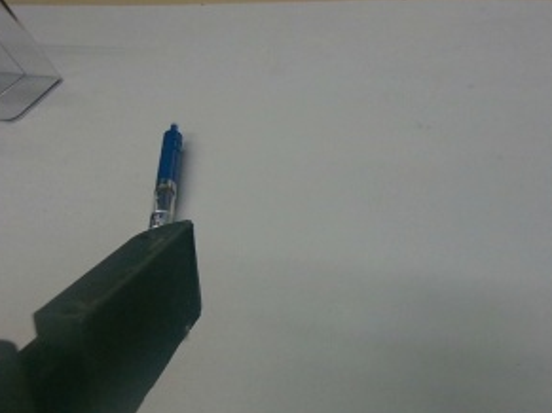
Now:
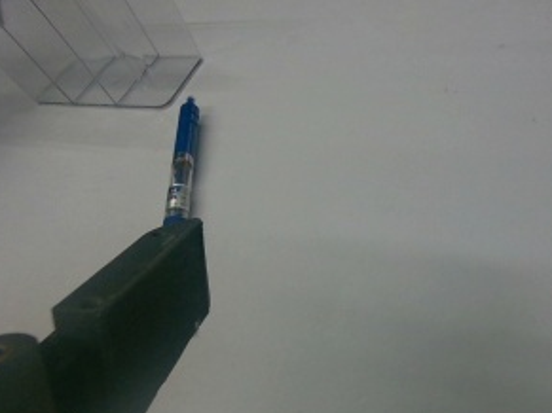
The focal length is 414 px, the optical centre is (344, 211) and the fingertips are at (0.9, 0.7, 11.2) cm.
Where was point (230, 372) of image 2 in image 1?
[211, 391]
